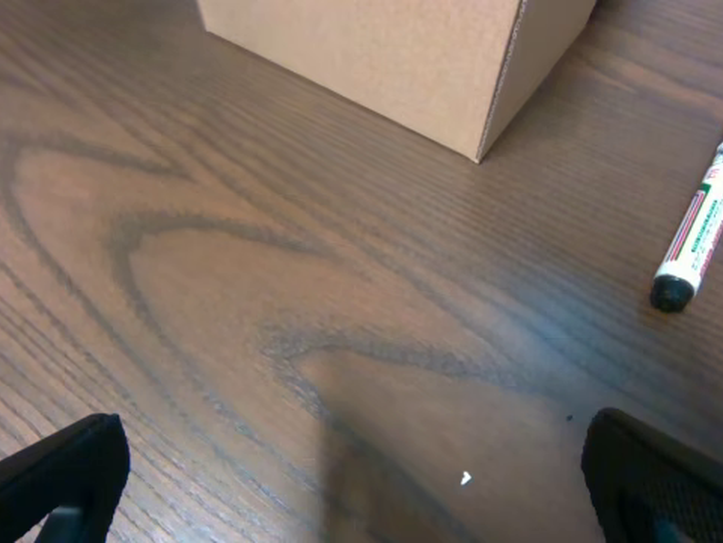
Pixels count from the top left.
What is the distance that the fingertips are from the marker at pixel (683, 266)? about 16.9 centimeters
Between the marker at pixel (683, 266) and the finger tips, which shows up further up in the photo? the marker at pixel (683, 266)
